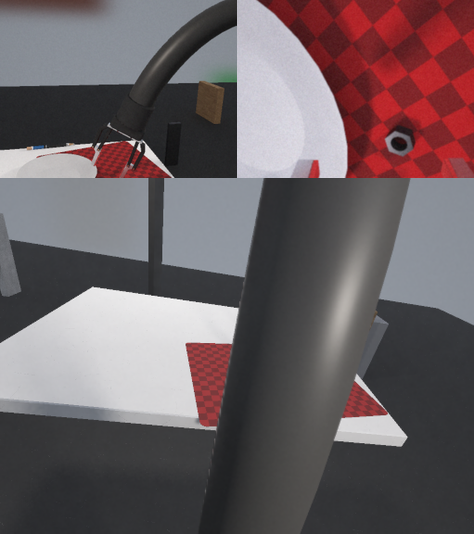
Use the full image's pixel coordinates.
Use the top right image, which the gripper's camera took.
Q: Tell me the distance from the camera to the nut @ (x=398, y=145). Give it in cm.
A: About 15.5 cm from the camera.
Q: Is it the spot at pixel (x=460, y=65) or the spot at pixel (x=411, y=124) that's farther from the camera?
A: Farther: the spot at pixel (x=411, y=124)
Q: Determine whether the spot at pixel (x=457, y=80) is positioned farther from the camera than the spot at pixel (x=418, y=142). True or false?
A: false
